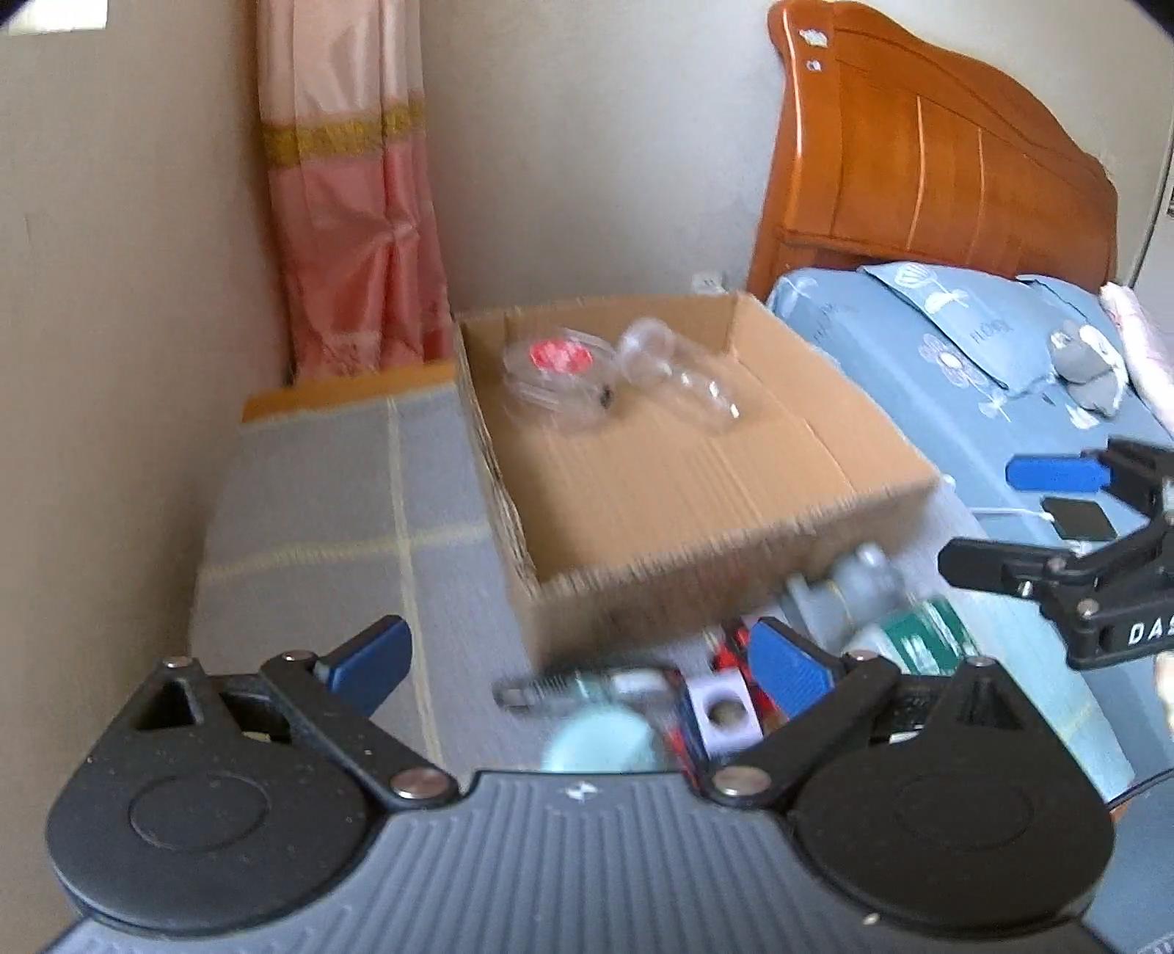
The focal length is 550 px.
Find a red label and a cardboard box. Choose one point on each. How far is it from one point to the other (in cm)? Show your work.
Red label: at (560, 356), depth ~ 36.7 cm
Cardboard box: at (646, 528), depth ~ 31.4 cm
Difference in the image plane ~ 12.5 cm
Depth difference = 36.7 - 31.4 = 5.3 cm
Distance = sqrt(difference in the image plane**2 + depth difference**2) = sqrt(12.5**2 + 5.3**2) = 13.6 cm
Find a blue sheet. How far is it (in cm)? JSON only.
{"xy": [963, 422], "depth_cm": 65.6}
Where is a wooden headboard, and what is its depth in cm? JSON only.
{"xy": [907, 150], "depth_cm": 84.7}
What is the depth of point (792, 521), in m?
0.239
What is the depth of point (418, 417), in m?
0.392
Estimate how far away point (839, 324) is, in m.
0.838
